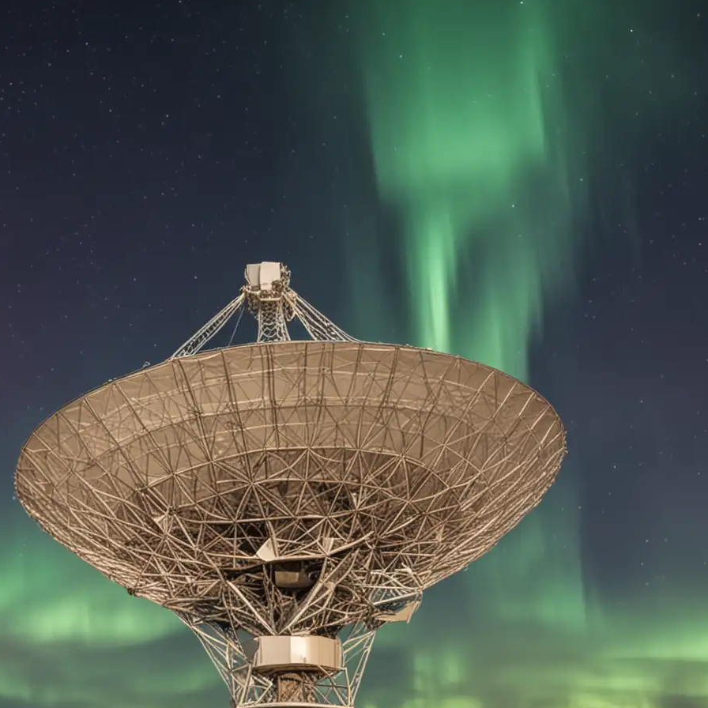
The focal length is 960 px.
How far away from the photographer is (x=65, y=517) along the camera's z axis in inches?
1267

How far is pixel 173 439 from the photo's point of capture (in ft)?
96.7

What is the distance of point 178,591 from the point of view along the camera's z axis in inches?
1354

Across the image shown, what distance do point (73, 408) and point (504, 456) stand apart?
13.7 m

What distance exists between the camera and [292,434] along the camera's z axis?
29.2 m

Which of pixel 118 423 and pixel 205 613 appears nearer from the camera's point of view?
pixel 118 423

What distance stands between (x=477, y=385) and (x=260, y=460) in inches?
282

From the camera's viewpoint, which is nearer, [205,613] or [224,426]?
[224,426]

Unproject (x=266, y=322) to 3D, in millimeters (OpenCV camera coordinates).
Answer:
(-3637, -1220, 40116)

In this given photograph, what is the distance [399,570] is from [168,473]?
911 centimetres

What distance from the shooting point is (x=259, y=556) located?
31.6 meters

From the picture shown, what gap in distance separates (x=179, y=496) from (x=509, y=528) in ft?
38.9

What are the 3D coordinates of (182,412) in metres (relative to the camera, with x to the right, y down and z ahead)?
(-5.25, 1.84, 29.14)

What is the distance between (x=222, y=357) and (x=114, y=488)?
649 centimetres

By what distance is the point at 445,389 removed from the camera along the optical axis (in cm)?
2869

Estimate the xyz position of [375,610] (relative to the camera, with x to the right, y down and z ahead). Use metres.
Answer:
(0.83, 9.78, 35.61)

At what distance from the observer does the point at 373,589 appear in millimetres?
33396

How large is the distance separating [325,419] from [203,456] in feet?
13.4

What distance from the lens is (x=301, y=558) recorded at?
104ft

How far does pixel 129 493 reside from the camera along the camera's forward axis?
101 feet
